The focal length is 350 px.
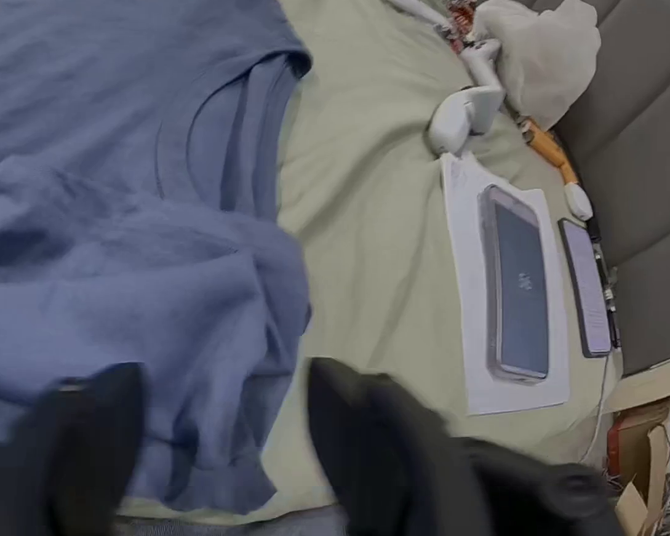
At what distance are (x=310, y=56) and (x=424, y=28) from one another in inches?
11.53

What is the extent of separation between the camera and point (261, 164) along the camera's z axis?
0.19 meters

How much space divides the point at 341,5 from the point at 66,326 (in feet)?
1.42

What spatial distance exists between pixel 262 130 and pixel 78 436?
192mm

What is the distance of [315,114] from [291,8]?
15.9cm

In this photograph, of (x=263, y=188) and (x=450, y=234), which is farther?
(x=450, y=234)

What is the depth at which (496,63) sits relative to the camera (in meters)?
0.43

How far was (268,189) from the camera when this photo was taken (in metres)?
0.19

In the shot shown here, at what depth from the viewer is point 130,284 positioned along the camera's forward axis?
112 millimetres

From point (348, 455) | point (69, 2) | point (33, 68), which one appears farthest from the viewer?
point (69, 2)

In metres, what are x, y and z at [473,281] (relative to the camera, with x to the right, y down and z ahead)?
(0.106, 0.013, 0.259)

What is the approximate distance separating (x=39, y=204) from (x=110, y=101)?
0.292ft

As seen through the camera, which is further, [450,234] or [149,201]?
[450,234]

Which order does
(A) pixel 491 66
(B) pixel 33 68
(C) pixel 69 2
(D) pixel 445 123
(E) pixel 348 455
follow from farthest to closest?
(A) pixel 491 66 > (D) pixel 445 123 > (C) pixel 69 2 > (B) pixel 33 68 > (E) pixel 348 455

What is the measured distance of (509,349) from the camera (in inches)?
9.57

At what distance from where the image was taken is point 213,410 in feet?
0.35

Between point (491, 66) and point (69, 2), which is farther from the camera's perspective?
point (491, 66)

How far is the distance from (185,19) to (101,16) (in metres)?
0.07

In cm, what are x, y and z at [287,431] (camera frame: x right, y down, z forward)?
(-1.8, 7.8, 15.7)

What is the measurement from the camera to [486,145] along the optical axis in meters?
0.35

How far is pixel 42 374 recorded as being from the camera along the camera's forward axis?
0.09 metres

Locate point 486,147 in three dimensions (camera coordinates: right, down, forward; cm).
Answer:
(17.2, -12.2, 35.4)

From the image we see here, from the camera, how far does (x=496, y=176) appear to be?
0.33 metres
